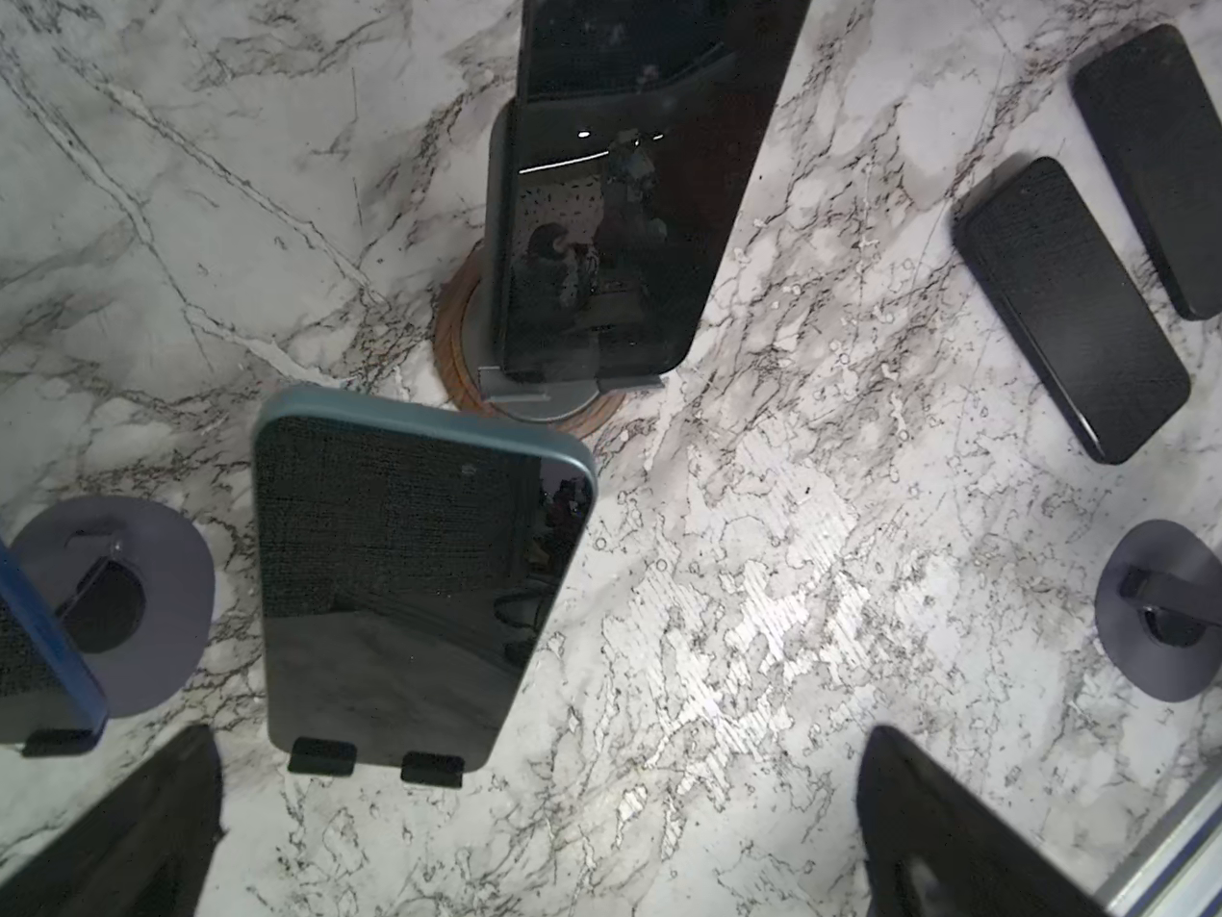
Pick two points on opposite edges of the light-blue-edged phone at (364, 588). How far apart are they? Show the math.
Actual span ≈ 6.7 cm
Opposite edges: (261, 571), (546, 618)
Span in the image = √((546 - 261)² + (618 - 571)²) = 289 px
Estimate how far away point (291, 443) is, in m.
0.123
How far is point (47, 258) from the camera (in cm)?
26.4
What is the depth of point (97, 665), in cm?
25.6
